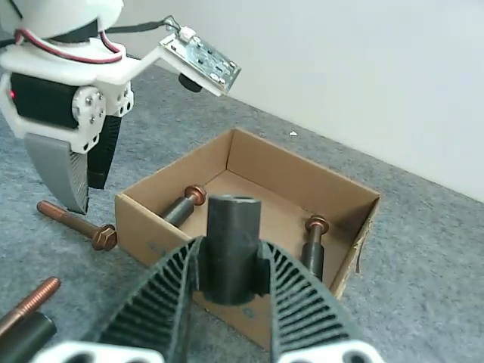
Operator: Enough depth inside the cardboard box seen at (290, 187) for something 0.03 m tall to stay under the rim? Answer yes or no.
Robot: yes
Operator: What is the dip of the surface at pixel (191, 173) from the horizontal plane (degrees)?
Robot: about 88 deg
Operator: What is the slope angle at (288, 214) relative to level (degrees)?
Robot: about 2 deg
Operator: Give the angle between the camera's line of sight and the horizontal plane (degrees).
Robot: about 36 deg
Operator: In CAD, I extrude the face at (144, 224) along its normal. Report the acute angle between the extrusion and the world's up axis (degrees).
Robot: about 90 deg
